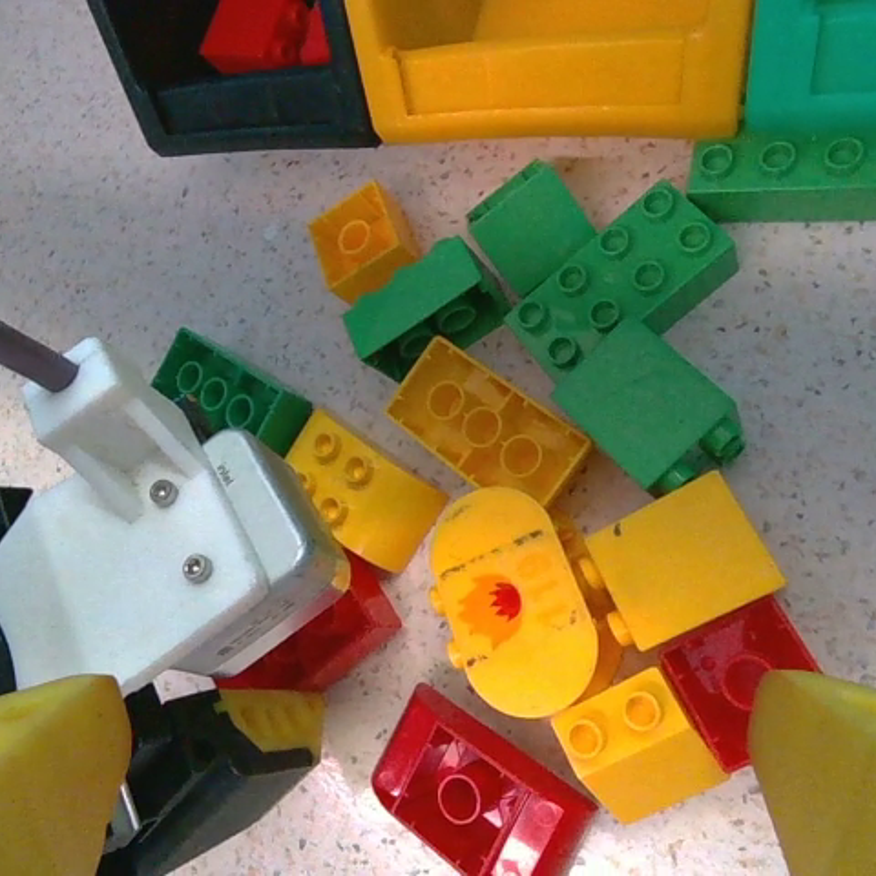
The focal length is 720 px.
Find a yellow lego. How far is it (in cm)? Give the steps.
Location: (632, 743)
Edges: (609, 690), (667, 806)
Span in the image = √((667 - 609)² + (806 - 690)²) = 130 px
Physical span ≈ 3.4 cm
Depth = focal length × physical span / span in the image = 720 × 3.4 / 130 = 18.8 cm
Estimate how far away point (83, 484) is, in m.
0.155
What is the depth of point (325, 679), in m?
0.238
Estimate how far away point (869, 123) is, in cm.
18.0
